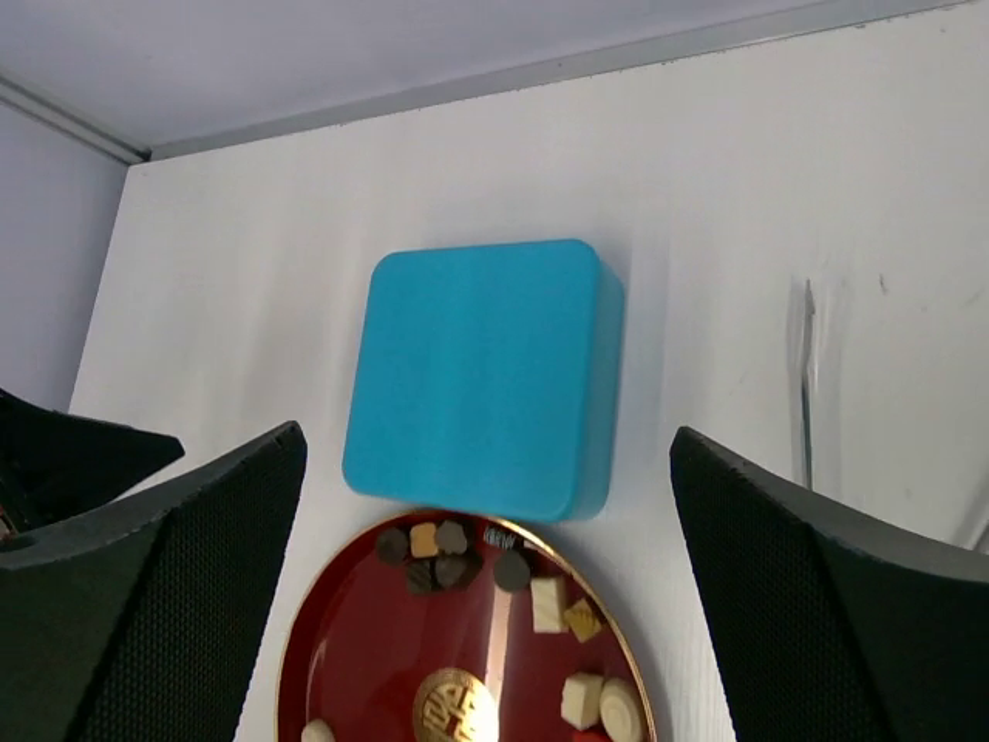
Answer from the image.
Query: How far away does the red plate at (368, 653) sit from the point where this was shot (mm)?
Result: 470mm.
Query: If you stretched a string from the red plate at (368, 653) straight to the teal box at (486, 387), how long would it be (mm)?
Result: 240mm.
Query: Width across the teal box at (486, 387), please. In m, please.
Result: 0.188m.
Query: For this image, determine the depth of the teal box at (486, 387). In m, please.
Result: 0.399m.
